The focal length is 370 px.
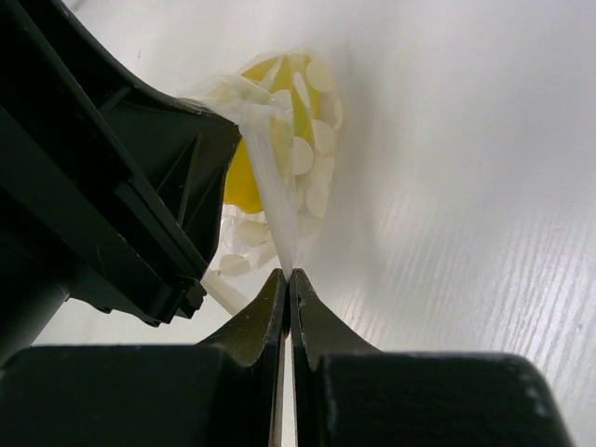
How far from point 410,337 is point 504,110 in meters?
0.138

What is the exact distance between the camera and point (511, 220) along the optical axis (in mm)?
195

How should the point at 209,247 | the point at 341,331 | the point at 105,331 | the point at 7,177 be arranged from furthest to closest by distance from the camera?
the point at 105,331 → the point at 209,247 → the point at 341,331 → the point at 7,177

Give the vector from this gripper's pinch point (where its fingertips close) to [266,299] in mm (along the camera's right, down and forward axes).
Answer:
(-6, 2, -39)

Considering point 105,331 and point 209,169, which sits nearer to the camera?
point 209,169

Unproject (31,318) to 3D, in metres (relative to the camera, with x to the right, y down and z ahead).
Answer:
(-0.062, 0.021, 0.083)

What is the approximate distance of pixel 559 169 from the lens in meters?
0.188

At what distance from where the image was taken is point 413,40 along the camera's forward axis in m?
0.213

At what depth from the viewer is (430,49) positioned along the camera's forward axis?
21.0 centimetres

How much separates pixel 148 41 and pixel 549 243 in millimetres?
308

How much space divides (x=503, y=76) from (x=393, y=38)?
66mm

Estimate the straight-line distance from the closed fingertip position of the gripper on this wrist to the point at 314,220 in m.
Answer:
0.087

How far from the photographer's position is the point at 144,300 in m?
0.100

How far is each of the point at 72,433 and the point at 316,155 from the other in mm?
202

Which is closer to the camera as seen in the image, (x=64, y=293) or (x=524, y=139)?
(x=64, y=293)

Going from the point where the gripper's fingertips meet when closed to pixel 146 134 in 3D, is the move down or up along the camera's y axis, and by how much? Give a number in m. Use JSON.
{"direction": "up", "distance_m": 0.048}

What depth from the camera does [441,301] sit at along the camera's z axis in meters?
0.208

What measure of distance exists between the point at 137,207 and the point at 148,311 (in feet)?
0.103

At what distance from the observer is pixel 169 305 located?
0.348 ft

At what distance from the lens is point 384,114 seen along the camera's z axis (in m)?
0.219

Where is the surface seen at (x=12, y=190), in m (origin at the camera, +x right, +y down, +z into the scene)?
(-0.050, -0.006, 0.064)

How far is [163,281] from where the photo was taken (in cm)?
10.5

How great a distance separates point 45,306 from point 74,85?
2.07 inches

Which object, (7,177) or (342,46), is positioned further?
(342,46)

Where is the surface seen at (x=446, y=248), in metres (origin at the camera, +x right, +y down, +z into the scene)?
(0.085, 0.012, 0.207)

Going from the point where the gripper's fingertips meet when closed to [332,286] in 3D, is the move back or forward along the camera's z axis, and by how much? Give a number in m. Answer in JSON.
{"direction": "forward", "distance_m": 0.082}

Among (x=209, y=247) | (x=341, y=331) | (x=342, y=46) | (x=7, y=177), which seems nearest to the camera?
(x=7, y=177)
